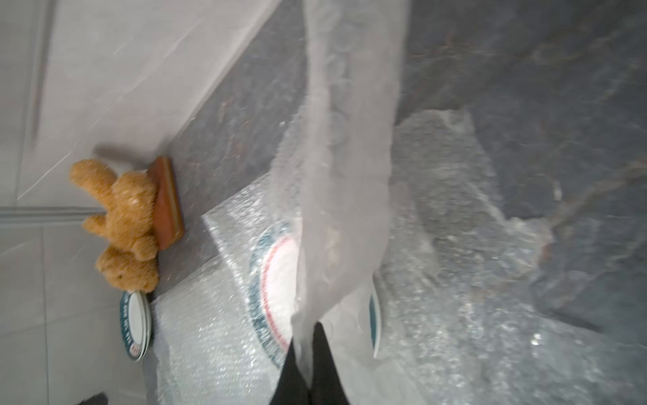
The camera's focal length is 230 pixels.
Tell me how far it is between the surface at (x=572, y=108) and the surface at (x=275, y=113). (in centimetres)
32.5 centimetres
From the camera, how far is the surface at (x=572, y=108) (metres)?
0.175 metres
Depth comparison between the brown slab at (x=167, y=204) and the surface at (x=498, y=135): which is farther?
the brown slab at (x=167, y=204)
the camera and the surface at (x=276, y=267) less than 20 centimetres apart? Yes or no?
no
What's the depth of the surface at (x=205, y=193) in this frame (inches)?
18.4 inches
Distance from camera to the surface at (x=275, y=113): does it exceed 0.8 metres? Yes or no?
no
